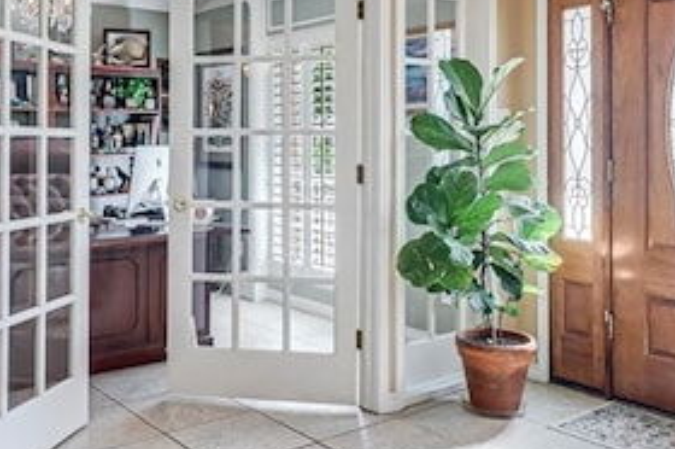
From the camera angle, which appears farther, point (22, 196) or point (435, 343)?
point (435, 343)

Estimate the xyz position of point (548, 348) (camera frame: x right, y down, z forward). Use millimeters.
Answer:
(1097, 640, 3983)

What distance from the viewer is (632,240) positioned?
3.56 m

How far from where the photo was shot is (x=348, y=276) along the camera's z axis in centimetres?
342

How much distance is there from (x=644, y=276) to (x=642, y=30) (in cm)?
114

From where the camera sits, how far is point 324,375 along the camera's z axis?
11.4ft

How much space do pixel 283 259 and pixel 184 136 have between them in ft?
2.46

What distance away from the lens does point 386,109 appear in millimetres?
3325

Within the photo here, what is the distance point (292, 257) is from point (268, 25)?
110cm

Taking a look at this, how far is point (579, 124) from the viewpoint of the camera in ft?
12.3

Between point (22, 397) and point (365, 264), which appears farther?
point (365, 264)

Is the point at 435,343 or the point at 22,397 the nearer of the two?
the point at 22,397

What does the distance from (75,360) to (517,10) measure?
280 centimetres

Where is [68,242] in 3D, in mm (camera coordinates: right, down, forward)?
(-1117, 70, 2981)

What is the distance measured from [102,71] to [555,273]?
11.8 feet

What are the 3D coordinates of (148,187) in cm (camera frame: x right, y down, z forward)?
(-116, -23, 438)

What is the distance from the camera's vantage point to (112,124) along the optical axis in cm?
568

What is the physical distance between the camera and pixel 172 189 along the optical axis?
11.3 ft

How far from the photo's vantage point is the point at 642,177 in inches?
137

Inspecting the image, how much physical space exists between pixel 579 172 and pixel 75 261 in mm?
2475

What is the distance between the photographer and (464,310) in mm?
3856
